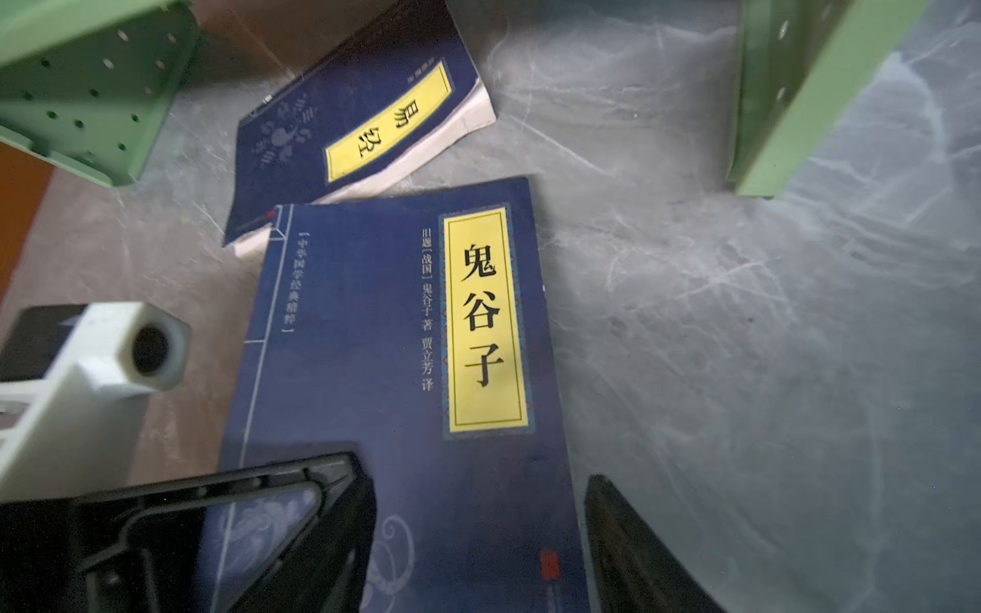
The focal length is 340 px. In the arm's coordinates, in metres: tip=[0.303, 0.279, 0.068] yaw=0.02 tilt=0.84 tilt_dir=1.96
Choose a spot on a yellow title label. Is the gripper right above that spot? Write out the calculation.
Yellow title label: at (393, 124)
Going straight down, the gripper lands at: (507, 475)
Gap right in the image ≈ -0.071 m
Gap up in the image ≈ 0.177 m
Image right, in the arm's axes = (cos(yaw), sin(yaw)) = (cos(0.02), sin(0.02)) = (1.000, 0.020)
Image up, in the arm's axes = (-sin(yaw), cos(yaw)) = (-0.020, 1.000)
Move = gap right × image right + gap up × image up = -0.071 × (1.000, 0.020) + 0.177 × (-0.020, 1.000) = (-0.075, 0.176) m
Target = tip + move = (0.303, 0.279) + (-0.075, 0.176) = (0.228, 0.455) m
Length of the move = √((-0.075)² + 0.176²) = 0.191 m
Lined up (within 0.02 m)? 0.191 ≥ 0.02, so no
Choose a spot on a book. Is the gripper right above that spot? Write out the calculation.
Book: at (400, 367)
Going straight down, the gripper lands at: (507, 475)
Gap right in the image ≈ -0.044 m
Gap up in the image ≈ 0.037 m
Image right, in the arm's axes = (cos(yaw), sin(yaw)) = (cos(0.02), sin(0.02)) = (1.000, 0.020)
Image up, in the arm's axes = (-sin(yaw), cos(yaw)) = (-0.020, 1.000)
Move = gap right × image right + gap up × image up = -0.044 × (1.000, 0.020) + 0.037 × (-0.020, 1.000) = (-0.045, 0.036) m
Target = tip + move = (0.303, 0.279) + (-0.045, 0.036) = (0.258, 0.315) m
Length of the move = √((-0.045)² + 0.036²) = 0.058 m
Lined up (within 0.02 m)? 0.058 ≥ 0.02, so no
